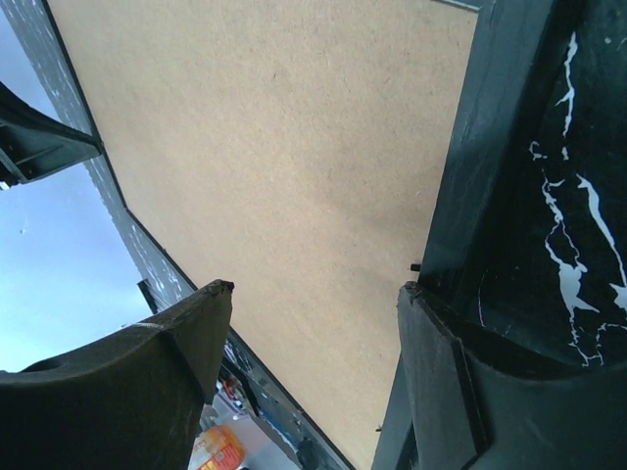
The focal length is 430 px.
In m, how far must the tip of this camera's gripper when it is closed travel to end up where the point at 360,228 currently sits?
0.035

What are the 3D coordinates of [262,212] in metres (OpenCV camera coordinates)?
(-0.027, -0.012, 0.232)

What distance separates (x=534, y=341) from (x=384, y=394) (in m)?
0.101

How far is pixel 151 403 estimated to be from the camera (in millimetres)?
85

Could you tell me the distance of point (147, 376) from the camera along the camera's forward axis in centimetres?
8.4

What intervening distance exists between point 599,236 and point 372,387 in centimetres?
15.1

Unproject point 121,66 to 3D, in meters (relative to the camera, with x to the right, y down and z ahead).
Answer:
(-0.133, -0.117, 0.301)

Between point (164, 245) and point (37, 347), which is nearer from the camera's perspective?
point (164, 245)

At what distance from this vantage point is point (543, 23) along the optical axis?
0.083m

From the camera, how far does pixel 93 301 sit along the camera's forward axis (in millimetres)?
784

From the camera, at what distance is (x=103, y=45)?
1.024ft

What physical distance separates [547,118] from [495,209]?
2.7 cm

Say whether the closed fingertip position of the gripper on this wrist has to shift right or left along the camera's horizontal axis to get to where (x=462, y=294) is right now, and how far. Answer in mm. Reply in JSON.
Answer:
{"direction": "right", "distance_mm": 50}

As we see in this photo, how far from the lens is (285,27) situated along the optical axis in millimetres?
148

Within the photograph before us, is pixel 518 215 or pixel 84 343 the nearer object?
pixel 518 215

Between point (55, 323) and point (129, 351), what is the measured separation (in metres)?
0.797

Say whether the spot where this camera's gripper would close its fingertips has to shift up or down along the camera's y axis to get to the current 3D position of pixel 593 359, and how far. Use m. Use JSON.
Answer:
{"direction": "down", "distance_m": 0.018}

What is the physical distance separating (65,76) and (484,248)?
54.8 cm

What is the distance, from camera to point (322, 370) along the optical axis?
0.270 m

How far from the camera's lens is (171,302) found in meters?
0.677

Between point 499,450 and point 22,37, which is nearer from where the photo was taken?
point 499,450

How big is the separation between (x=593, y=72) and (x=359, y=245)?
10.3cm

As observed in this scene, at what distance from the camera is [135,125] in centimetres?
33.9

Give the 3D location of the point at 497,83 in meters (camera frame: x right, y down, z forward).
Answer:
(0.042, -0.035, 0.096)

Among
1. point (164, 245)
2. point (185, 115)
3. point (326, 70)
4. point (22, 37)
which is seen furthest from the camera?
point (22, 37)

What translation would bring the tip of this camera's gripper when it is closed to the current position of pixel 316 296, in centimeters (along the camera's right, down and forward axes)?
(0.3, 1.3, 7.7)

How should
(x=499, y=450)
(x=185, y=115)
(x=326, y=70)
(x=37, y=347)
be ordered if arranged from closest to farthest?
(x=499, y=450)
(x=326, y=70)
(x=185, y=115)
(x=37, y=347)
